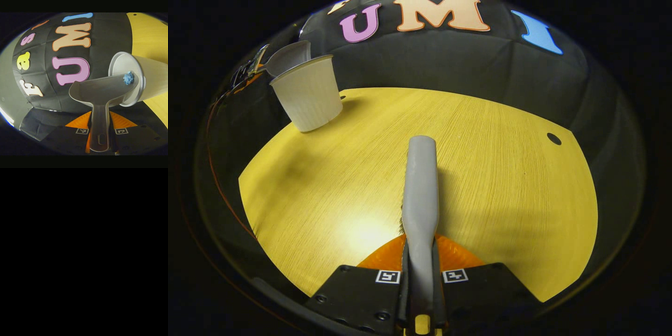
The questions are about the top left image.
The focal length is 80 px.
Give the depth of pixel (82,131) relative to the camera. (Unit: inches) Approximately 2.6 in
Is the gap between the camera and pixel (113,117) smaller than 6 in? Yep
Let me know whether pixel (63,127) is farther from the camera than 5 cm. Yep
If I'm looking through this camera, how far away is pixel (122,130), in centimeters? Approximately 5.6 cm
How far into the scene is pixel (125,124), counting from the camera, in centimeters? Approximately 7.3 cm
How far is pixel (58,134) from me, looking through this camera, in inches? Approximately 2.3 in
